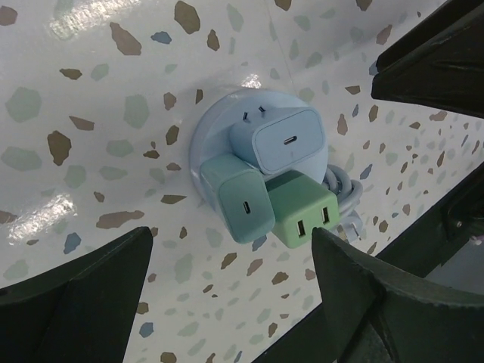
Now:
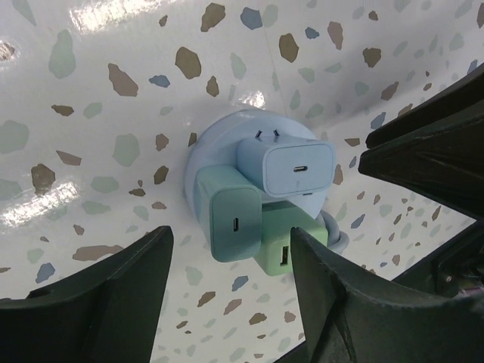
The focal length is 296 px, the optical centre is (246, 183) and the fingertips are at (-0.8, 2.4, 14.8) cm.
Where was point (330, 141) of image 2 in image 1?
[331, 90]
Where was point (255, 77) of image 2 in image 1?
[253, 29]
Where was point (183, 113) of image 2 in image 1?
[187, 69]
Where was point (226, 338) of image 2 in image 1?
[252, 300]
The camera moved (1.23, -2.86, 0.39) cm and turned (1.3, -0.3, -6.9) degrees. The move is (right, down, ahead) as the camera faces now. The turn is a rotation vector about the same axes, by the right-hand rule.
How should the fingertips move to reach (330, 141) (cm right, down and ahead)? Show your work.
In image 1: (331, 90)
Lens distortion: small
Without the rotation = (331, 90) rotated by (-1.3, 0.3, 6.9) degrees = (342, 108)
Parallax in y = 108 - 141 = -33 px
Pixels from centre = 108 - 183 = -75 px
Depth = (focal length * move down - pixels from centre * move ahead) / parallax = (296 * (-2.86) - (-75) * 0.39) / (-33) = (-846.56 - (-29.25)) / (-33) = -817.31 / (-33) = 24.8 cm
Right of the camera = (x - centre x) * depth / focal length = (330 - 246) * 24.8 / 296 = 7.0 cm
Down from the camera = (y - centre y) * depth / focal length = (141 - 183) * 24.8 / 296 = -3.5 cm
Offset = (right, down, depth) - fingertips = (7.0, -3.5, 24.8) - (-0.8, 2.4, 14.8) = (7.8, -5.9, 10.0) cm
Is that point where the fingertips would close? no
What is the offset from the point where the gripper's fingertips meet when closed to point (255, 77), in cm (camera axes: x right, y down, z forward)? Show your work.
In image 1: (253, 29)
Lens distortion: small
Without the rotation = (253, 29) rotated by (-1.3, 0.3, 6.9) degrees = (272, 39)
Parallax in y = 39 - 77 = -38 px
Pixels from centre = 39 - 183 = -144 px
Depth = (focal length * move down - pixels from centre * move ahead) / parallax = (296 * (-2.86) - (-144) * 0.39) / (-38) = (-846.56 - (-56.16)) / (-38) = -790.4 / (-38) = 20.8 cm
Right of the camera = (x - centre x) * depth / focal length = (255 - 246) * 20.8 / 296 = 0.6 cm
Down from the camera = (y - centre y) * depth / focal length = (77 - 183) * 20.8 / 296 = -7.4 cm
Offset = (right, down, depth) - fingertips = (0.6, -7.4, 20.8) - (-0.8, 2.4, 14.8) = (1.4, -9.8, 6.0) cm
Is that point where the fingertips would close? no
